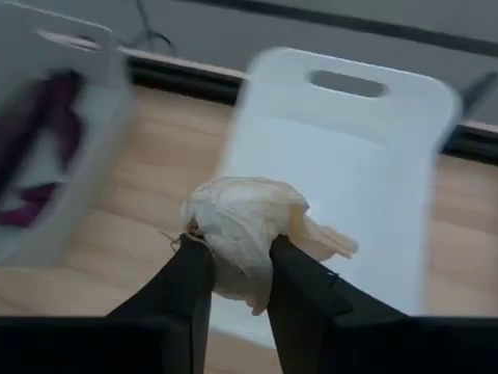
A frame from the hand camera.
Q: If the goal is to get the white basket at 343,156 farther from the photo's vertical midline, should I tap its right or left side?
A: Left
Q: If this image were projected onto a see-through screen, is the white basket at 343,156 on the left or right for viewers behind the screen?
A: Left
